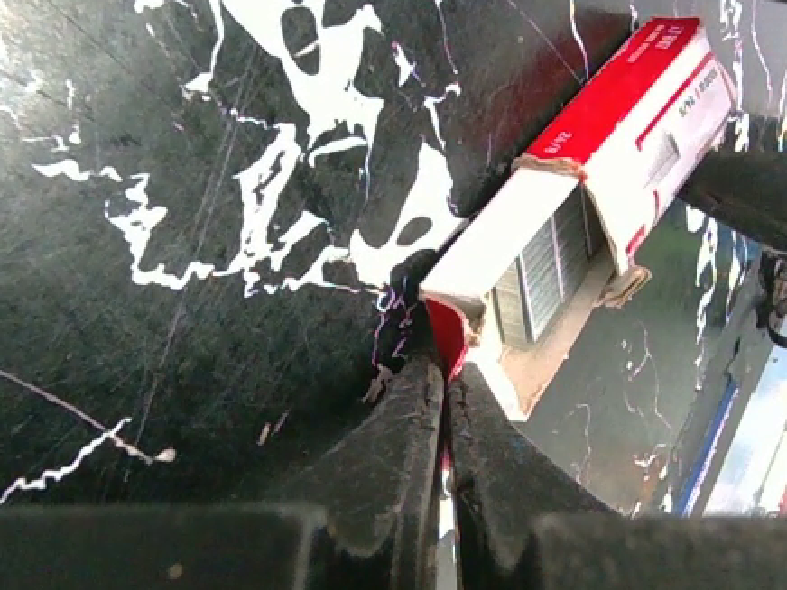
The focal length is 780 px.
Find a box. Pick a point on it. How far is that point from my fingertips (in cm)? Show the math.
Where the fingertips would meet: at (442, 369), depth ≈ 14.9 cm
Box: at (535, 264), depth ≈ 15.1 cm
Forward = object depth − fingertip depth = 15.1 − 14.9 = 0.2 cm
Right of the fingertips ≈ 1.8 cm
Down from the fingertips ≈ -2.0 cm
Straight-line distance = √(forward² + right² + down²) = √(0.2² + 1.8² + (-2.0)²) = 2.7 cm
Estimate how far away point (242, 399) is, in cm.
11.3
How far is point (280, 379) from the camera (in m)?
0.119
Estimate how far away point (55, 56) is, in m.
0.078
